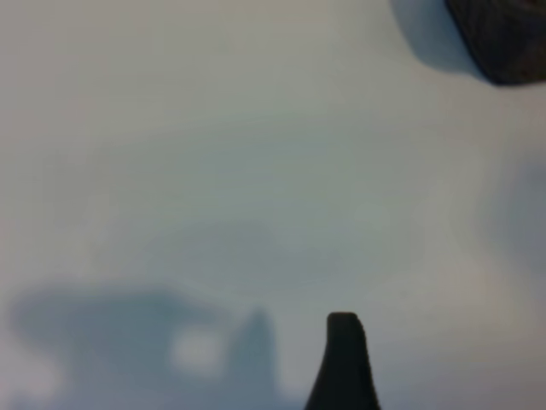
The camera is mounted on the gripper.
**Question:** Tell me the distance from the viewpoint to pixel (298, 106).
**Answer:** 26.6cm.

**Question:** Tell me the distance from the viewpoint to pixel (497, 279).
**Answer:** 23.3cm.

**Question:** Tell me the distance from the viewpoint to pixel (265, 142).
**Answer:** 25.8cm.

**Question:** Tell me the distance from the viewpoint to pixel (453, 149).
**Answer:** 25.8cm.

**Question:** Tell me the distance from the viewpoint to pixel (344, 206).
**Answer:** 24.5cm.

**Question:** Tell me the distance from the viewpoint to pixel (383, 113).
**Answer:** 26.6cm.

